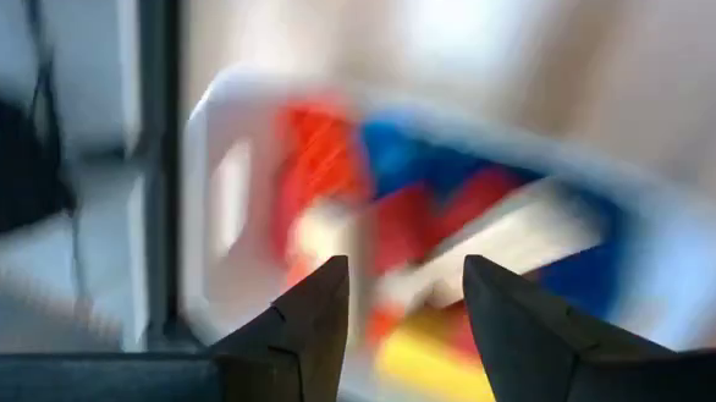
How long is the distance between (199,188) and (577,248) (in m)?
0.173

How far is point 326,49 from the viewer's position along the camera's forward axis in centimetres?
21.1

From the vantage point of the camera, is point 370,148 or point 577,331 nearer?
point 577,331

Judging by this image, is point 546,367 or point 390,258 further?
point 390,258

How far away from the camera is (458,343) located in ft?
0.593

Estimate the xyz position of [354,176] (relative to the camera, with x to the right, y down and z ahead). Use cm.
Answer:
(-0.1, -1.2, 19.0)

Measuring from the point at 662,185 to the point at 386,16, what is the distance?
0.156 meters

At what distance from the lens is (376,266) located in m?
0.179

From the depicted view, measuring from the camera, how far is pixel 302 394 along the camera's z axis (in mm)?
61

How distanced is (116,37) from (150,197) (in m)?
0.102

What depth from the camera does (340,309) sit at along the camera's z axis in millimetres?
87

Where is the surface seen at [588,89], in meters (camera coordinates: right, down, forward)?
(0.106, -0.051, 0.178)

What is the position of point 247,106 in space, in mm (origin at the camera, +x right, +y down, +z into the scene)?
(-55, -47, 198)

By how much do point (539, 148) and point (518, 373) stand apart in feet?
0.485

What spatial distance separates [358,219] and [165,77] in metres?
0.158

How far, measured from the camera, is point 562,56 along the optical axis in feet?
0.577

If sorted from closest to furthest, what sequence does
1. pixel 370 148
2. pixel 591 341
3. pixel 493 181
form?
1. pixel 591 341
2. pixel 493 181
3. pixel 370 148

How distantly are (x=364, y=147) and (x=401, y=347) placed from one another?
100 mm

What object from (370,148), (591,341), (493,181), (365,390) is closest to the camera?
(591,341)

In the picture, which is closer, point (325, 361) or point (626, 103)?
point (325, 361)

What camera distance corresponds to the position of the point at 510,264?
155 mm

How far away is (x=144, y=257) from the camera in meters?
0.306

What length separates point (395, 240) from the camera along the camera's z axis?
171mm
